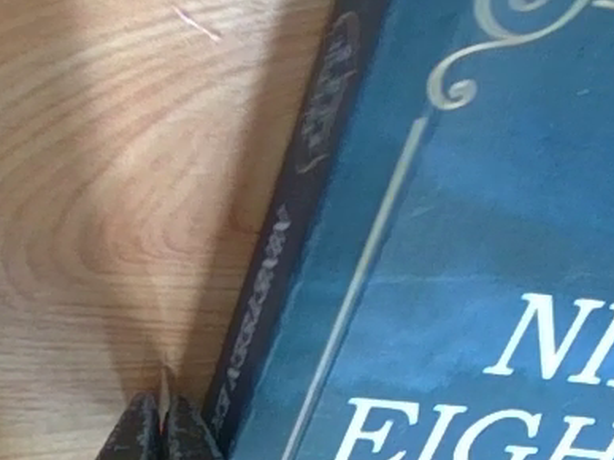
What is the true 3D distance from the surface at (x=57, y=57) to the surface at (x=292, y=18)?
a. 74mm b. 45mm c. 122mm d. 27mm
d
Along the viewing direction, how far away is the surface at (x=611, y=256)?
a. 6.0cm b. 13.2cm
b
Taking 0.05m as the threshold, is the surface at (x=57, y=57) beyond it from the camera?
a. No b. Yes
b
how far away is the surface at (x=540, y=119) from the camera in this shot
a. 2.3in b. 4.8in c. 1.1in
b
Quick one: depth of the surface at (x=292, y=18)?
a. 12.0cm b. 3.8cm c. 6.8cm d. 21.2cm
a
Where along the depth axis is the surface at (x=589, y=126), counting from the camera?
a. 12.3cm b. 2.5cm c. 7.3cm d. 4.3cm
a
